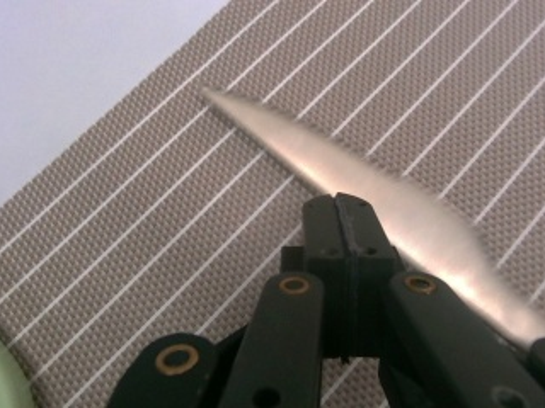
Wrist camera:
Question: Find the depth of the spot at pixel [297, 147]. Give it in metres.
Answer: 0.119 metres

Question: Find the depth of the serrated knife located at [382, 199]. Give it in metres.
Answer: 0.109 metres

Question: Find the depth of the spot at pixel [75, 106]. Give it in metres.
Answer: 0.133 metres

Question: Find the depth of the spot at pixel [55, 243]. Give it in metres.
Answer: 0.120 metres

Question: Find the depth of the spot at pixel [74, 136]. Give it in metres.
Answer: 0.130 metres

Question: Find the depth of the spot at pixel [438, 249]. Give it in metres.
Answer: 0.091 metres

